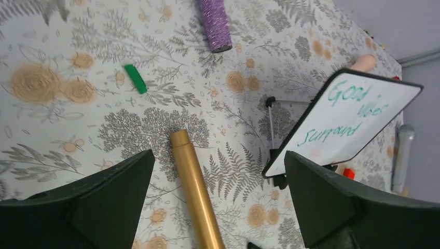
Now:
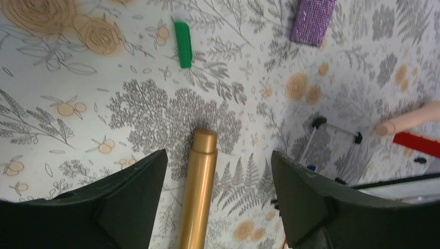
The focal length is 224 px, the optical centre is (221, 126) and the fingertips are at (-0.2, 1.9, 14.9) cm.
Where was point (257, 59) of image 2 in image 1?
[194, 72]
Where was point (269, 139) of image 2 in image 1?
[235, 127]
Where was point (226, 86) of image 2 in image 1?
[180, 98]
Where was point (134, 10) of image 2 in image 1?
[95, 69]
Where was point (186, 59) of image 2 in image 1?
[142, 87]
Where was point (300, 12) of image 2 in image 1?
[209, 33]
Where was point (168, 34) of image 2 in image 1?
[123, 76]
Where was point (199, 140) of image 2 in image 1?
[173, 138]
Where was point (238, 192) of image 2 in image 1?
[232, 179]
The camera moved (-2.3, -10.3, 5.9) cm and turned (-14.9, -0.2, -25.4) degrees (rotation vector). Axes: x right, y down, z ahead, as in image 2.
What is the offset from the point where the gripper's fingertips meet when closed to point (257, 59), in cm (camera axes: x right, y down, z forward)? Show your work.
Same point in image 1: (194, 72)
Lens distortion: small
With the camera's turn undone = (194, 72) rotated by (14.9, 0.2, 25.4) degrees = (234, -1)
Parallax in y = -1 - 59 = -60 px
Pixels from centre = -1 - 126 = -127 px
Depth = (focal length * move down - pixels from centre * move ahead) / parallax = (224 * (-10.3) - (-127) * 5.9) / (-60) = (-2307.2 - (-749.3)) / (-60) = -1557.9 / (-60) = 26.0 cm
Right of the camera = (x - centre x) * depth / focal length = (257 - 221) * 26.0 / 224 = 4.2 cm
Down from the camera = (y - centre y) * depth / focal length = (59 - 126) * 26.0 / 224 = -7.8 cm
From the fingertips = (right, down, depth) - fingertips = (4.2, -7.8, 26.0) - (-0.2, 1.9, 14.9) = (4.4, -9.7, 11.1) cm
If I closed now, would that point be between the fingertips? no
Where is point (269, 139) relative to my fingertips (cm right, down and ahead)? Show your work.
Same point in image 1: (235, 127)
Lens distortion: small
With the camera's turn undone = (235, 127) rotated by (14.9, 0.2, 25.4) degrees = (247, 76)
Parallax in y = 76 - 139 = -63 px
Pixels from centre = 76 - 126 = -50 px
Depth = (focal length * move down - pixels from centre * move ahead) / parallax = (224 * (-10.3) - (-50) * 5.9) / (-63) = (-2307.2 - (-295)) / (-63) = -2012.2 / (-63) = 31.9 cm
Right of the camera = (x - centre x) * depth / focal length = (269 - 221) * 31.9 / 224 = 6.8 cm
Down from the camera = (y - centre y) * depth / focal length = (139 - 126) * 31.9 / 224 = 1.9 cm
From the fingertips = (right, down, depth) - fingertips = (6.8, 1.9, 31.9) - (-0.2, 1.9, 14.9) = (7.0, 0.0, 17.0) cm
If I closed now, would that point be between the fingertips? no
